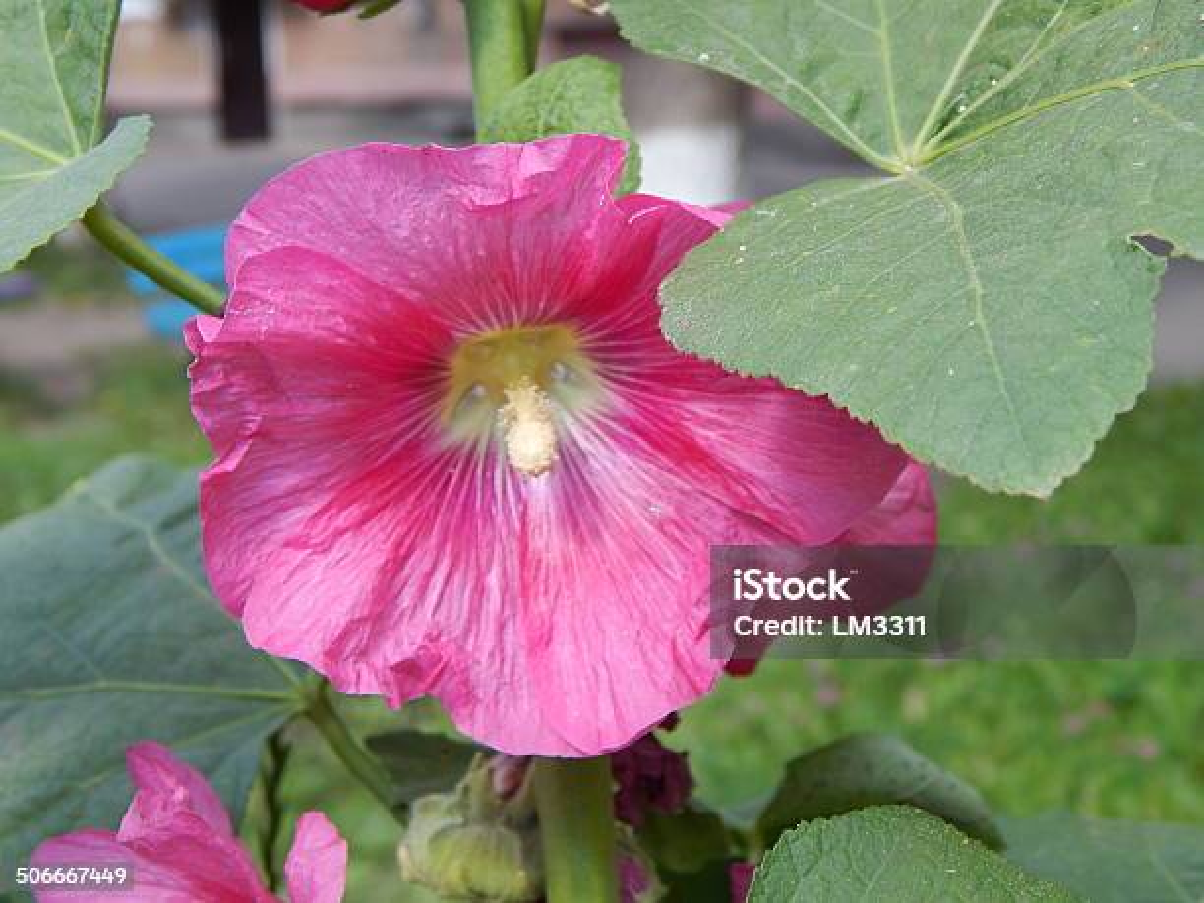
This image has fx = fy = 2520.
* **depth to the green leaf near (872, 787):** 17.1 inches
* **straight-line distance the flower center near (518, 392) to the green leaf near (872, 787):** 4.0 inches
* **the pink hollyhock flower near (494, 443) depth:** 15.2 inches
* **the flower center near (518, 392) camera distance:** 15.1 inches
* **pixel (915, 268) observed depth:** 12.7 inches
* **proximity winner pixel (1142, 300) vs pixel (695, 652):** pixel (1142, 300)
